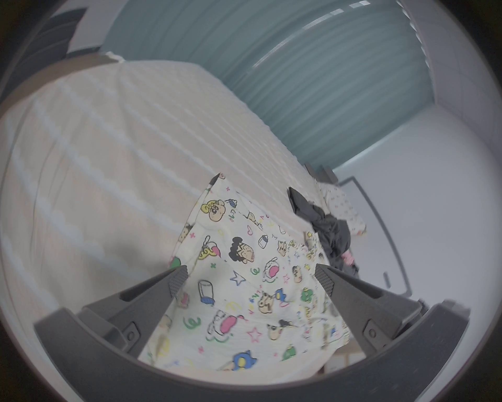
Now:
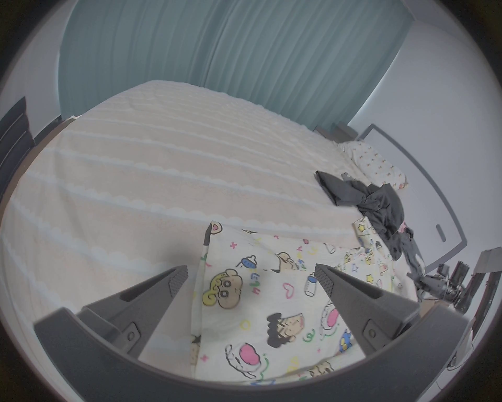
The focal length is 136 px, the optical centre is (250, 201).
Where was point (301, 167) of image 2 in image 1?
[280, 180]
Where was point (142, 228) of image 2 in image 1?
[177, 157]
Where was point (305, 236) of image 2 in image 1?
[267, 214]
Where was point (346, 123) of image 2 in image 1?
[332, 168]
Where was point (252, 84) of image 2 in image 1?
[269, 106]
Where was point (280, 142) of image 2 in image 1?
[271, 158]
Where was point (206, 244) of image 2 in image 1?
[211, 183]
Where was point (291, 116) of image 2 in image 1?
[288, 145]
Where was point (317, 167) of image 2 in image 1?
[291, 185]
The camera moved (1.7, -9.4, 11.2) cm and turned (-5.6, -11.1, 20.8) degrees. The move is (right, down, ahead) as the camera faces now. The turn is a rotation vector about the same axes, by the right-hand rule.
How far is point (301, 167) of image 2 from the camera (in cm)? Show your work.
In image 1: (280, 180)
Lens distortion: small
Without the rotation = (280, 180) rotated by (5.6, 11.1, -20.8) degrees = (297, 150)
Parallax in y = 150 - 167 = -17 px
Pixels from centre = 150 - 201 = -51 px
Depth = (focal length * move down - pixels from centre * move ahead) / parallax = (136 * (-9.4) - (-51) * 11.2) / (-17) = (-1278.4 - (-571.2)) / (-17) = -707.2 / (-17) = 41.6 cm
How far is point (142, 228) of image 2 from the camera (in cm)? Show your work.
In image 1: (177, 157)
Lens distortion: too large to triangulate
Depth: about 14.0 cm
